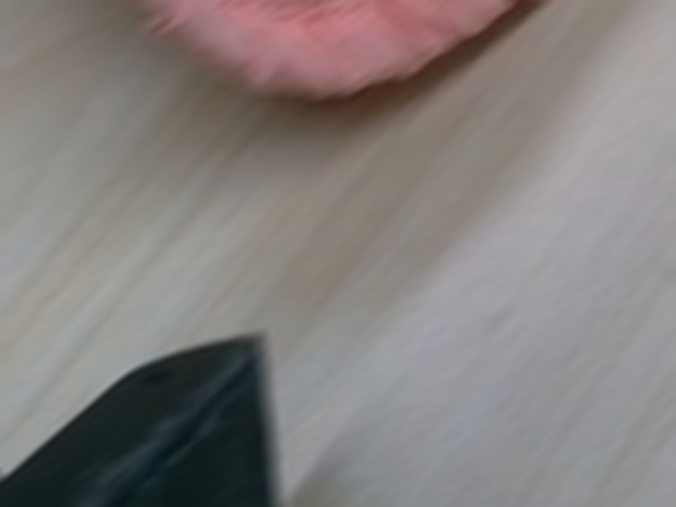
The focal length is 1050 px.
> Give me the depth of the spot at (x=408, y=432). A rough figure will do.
11 cm
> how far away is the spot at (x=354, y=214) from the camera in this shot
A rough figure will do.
13 cm
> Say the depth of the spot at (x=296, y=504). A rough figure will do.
11 cm
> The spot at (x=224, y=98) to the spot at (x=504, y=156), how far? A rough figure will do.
4 cm
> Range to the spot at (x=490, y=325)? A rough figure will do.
11 cm
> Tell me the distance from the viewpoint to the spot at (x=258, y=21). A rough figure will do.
11 cm
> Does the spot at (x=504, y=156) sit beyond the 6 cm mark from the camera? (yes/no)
Yes
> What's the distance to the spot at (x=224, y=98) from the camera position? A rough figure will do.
14 cm
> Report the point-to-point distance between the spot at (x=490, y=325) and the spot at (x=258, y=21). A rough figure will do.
4 cm
